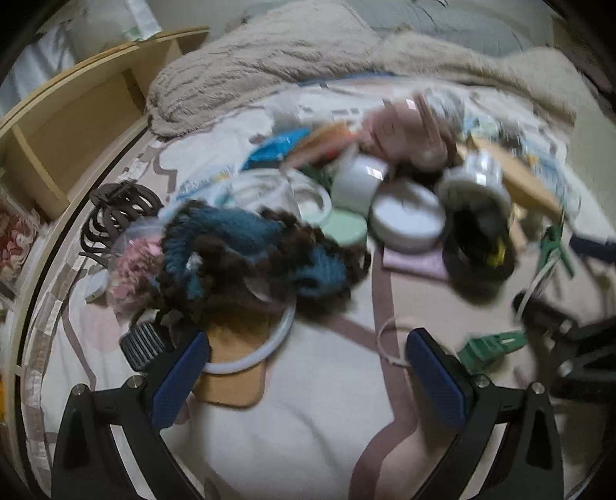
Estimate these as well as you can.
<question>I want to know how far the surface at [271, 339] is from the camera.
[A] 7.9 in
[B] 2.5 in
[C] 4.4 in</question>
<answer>[C]</answer>
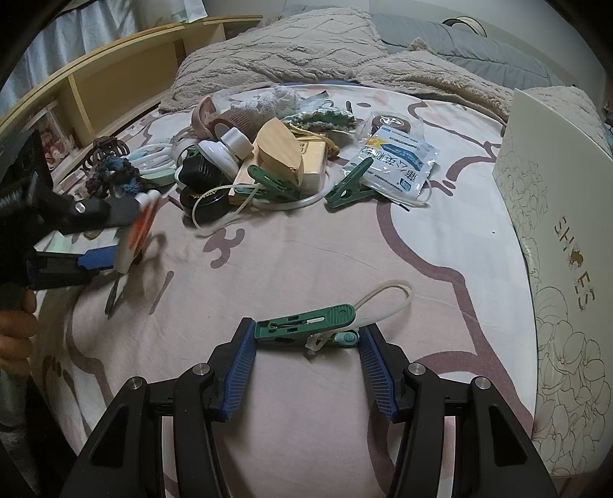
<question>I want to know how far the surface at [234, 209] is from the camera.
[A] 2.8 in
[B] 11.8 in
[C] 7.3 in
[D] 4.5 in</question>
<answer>[C]</answer>
